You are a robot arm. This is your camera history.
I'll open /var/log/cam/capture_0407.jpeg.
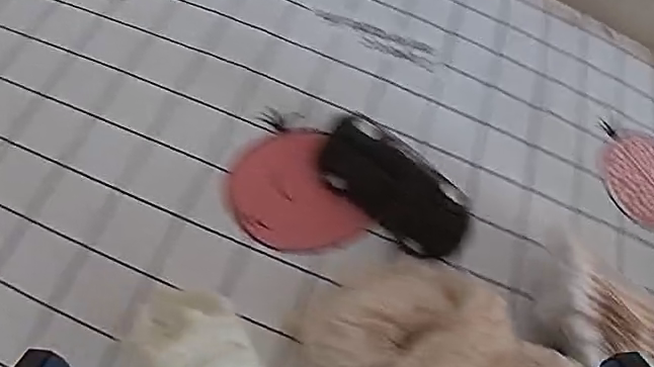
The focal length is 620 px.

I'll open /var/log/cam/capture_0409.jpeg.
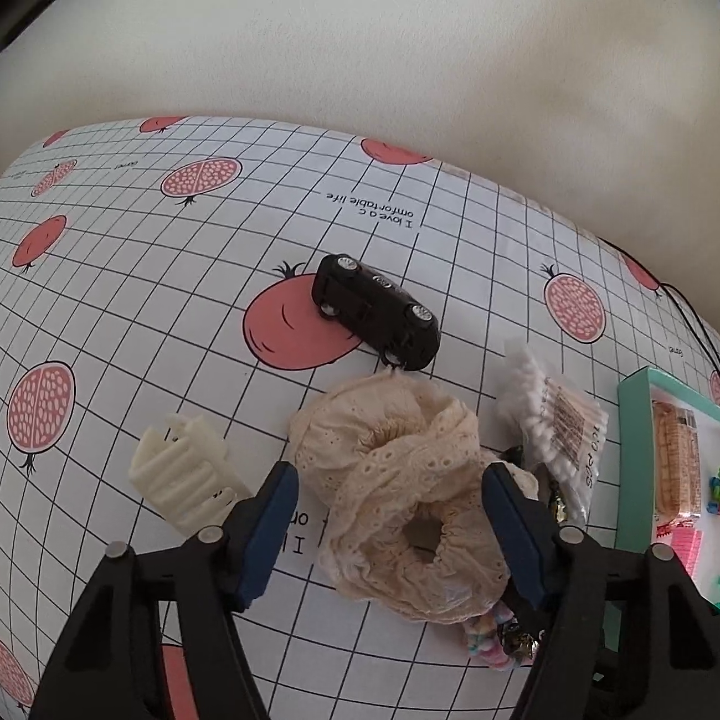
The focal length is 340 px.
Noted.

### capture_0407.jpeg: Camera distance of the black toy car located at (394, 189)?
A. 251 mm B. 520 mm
A

